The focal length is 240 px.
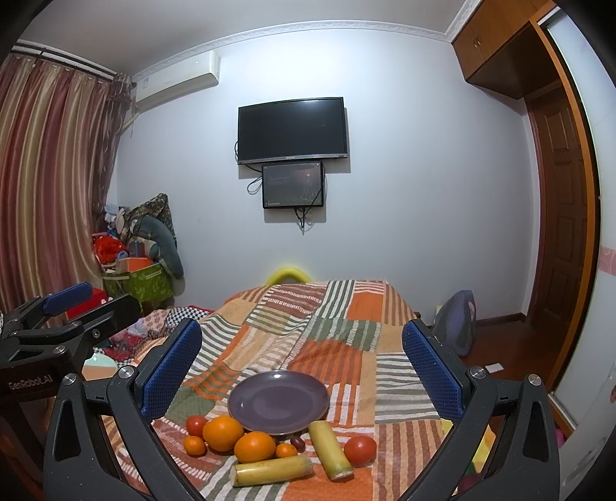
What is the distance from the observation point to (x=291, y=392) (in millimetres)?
421

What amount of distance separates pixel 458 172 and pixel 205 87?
2.024 meters

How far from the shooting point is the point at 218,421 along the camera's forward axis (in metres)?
0.277

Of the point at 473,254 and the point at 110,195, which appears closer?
the point at 473,254

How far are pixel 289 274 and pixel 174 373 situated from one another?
4.984 feet

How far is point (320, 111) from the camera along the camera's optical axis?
1.332 m

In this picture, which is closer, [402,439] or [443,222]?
[402,439]

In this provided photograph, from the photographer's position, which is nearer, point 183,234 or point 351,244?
point 351,244

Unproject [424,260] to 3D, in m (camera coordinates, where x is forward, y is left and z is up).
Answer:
(1.484, -0.847, -0.032)

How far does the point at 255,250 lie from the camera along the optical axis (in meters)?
1.627

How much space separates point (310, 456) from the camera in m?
0.264

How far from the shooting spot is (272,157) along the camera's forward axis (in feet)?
4.671

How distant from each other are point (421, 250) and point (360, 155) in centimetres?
75.3

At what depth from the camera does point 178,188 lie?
1.616 meters

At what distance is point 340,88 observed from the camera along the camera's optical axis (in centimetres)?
133.9

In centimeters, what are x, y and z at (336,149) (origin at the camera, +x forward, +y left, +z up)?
(136.9, -21.8, 66.1)

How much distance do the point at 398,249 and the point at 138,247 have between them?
183.0cm

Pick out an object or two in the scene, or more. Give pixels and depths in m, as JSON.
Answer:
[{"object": "small dark fruit", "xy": [297, 443], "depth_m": 0.280}, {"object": "bag", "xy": [456, 324], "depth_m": 1.246}, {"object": "empty purple plate", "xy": [278, 401], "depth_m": 0.397}]
